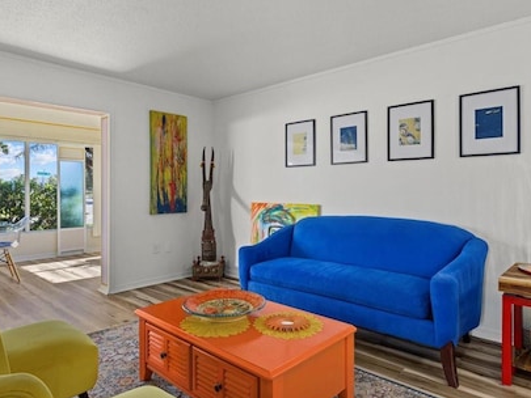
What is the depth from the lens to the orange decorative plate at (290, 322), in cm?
211.5
